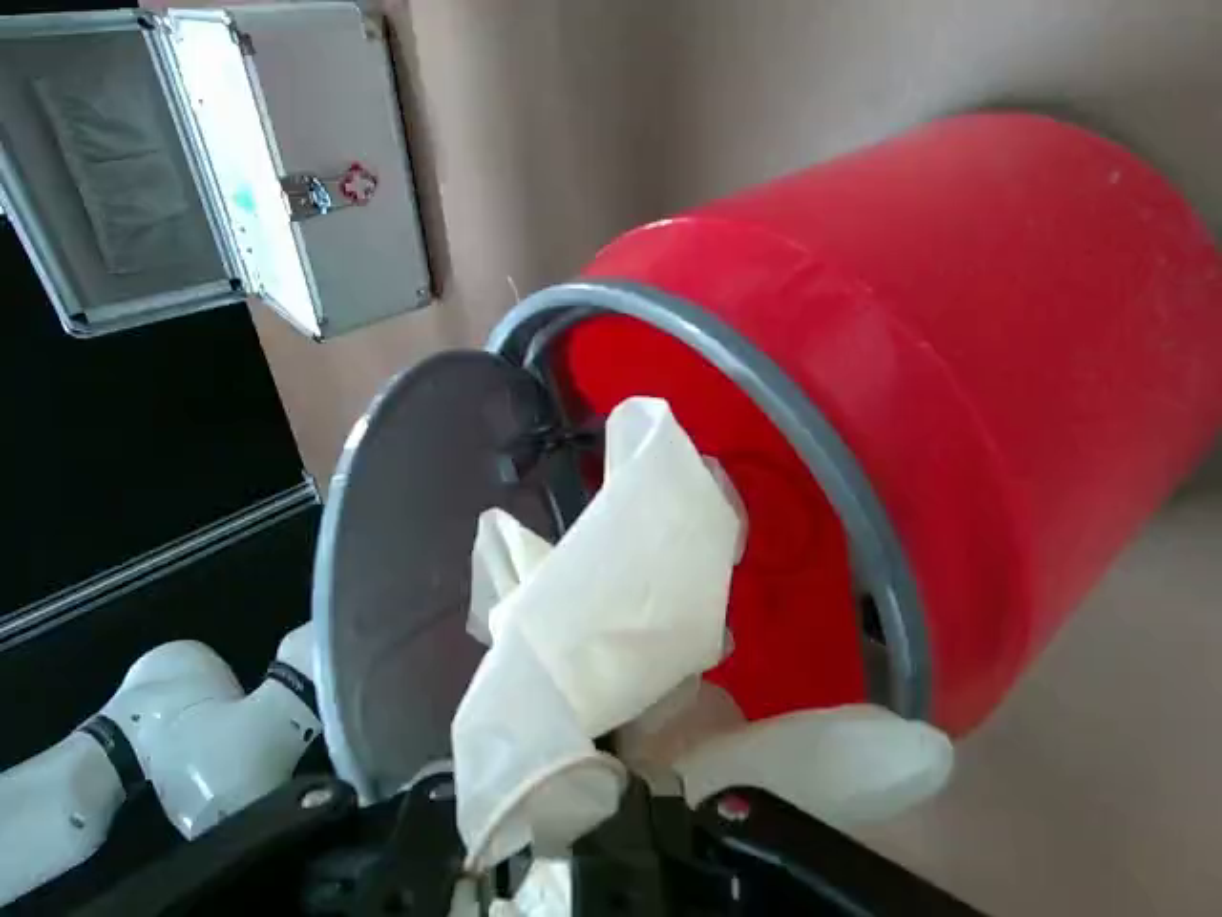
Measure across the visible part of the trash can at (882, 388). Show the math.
Real size ≈ 14.9 cm
Endpoints: (676, 218), (1102, 569)
Size in the image = √((1102 − 676)² + (569 − 218)²) = 552 px
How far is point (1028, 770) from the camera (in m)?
0.407
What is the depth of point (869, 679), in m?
0.176
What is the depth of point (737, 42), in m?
0.357
